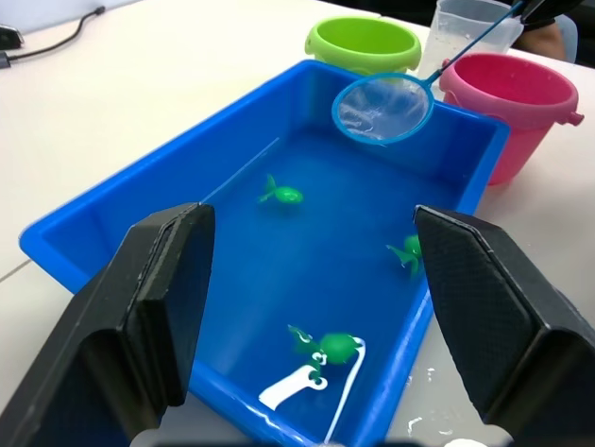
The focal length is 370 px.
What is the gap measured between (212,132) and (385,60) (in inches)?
5.87

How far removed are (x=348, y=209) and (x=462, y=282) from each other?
219 mm

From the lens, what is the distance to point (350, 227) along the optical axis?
0.905 feet

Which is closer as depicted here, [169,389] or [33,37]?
[169,389]

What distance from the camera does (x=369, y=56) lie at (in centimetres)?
30.0

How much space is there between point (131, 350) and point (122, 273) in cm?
1.3

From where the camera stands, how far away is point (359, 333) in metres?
0.211

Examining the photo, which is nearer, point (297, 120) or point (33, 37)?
point (297, 120)

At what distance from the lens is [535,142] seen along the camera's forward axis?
301 millimetres

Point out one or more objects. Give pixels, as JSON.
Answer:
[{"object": "clear cup", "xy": [465, 25]}]

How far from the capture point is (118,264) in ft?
0.206

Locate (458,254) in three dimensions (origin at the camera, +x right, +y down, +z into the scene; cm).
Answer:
(3.2, 0.6, 7.4)

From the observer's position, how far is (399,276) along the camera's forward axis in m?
0.245

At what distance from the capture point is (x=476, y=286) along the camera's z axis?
2.65 inches

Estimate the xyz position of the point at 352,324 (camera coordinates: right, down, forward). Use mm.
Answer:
(32, 59, 215)

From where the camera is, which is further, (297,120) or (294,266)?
(297,120)

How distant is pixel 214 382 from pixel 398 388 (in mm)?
71

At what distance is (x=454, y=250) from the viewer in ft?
0.247
